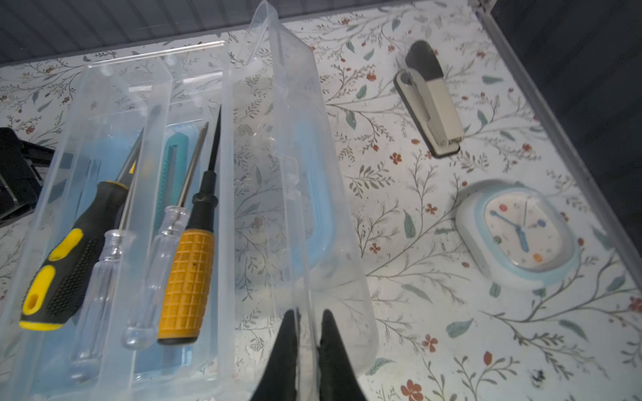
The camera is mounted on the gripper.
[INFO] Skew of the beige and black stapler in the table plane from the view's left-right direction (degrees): 74
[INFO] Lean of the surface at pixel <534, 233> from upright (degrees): 89
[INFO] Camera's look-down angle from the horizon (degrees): 68
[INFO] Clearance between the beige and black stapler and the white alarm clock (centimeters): 6.6
